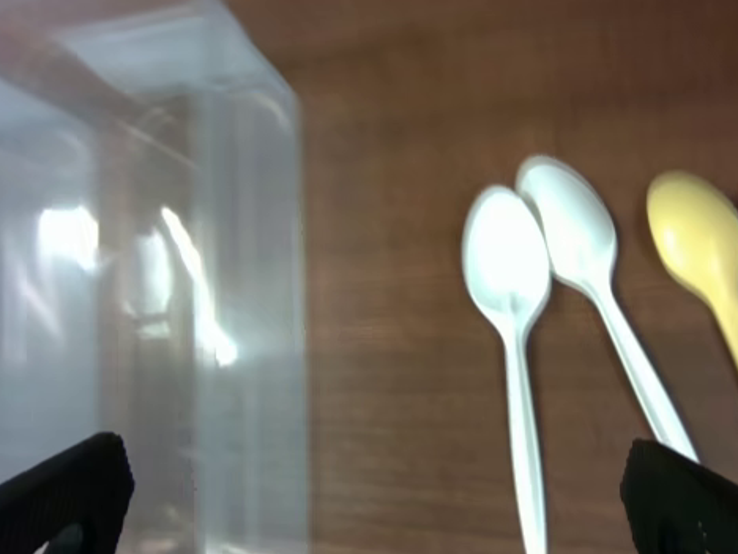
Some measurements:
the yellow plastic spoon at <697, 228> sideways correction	Right by 5.4 inches.
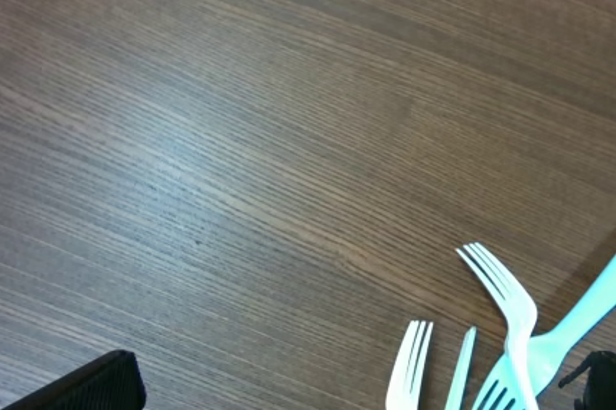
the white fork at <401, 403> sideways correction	Right by 0.7 inches.
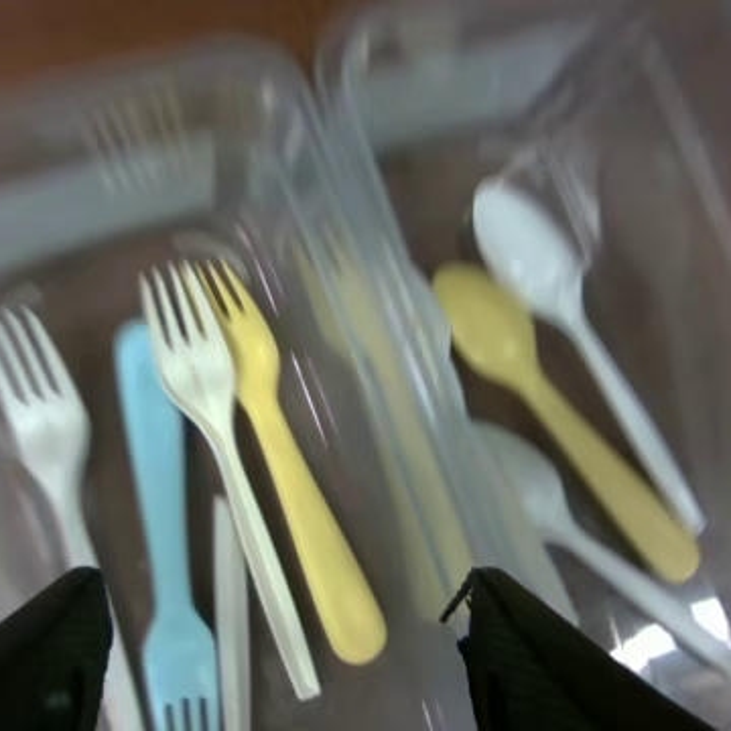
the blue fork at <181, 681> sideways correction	Left by 1.6 inches.
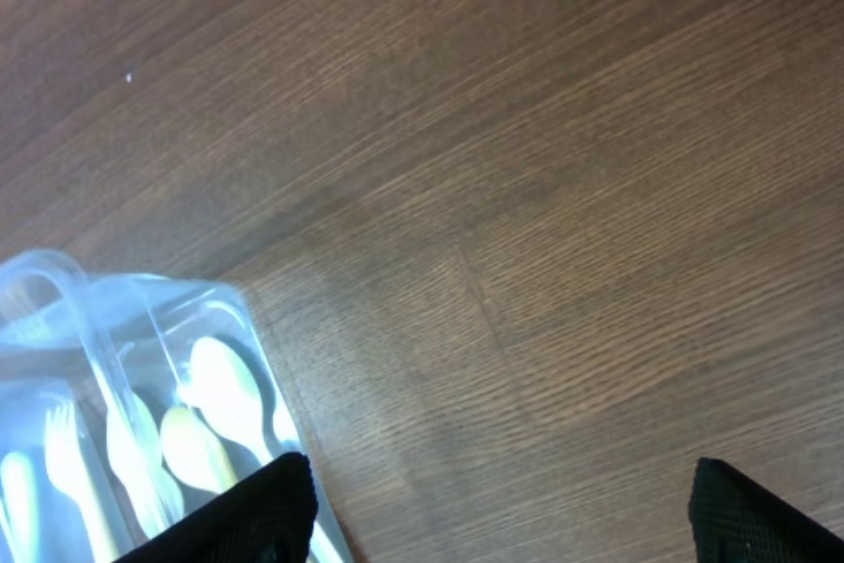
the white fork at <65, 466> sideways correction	Left by 10.4 inches.
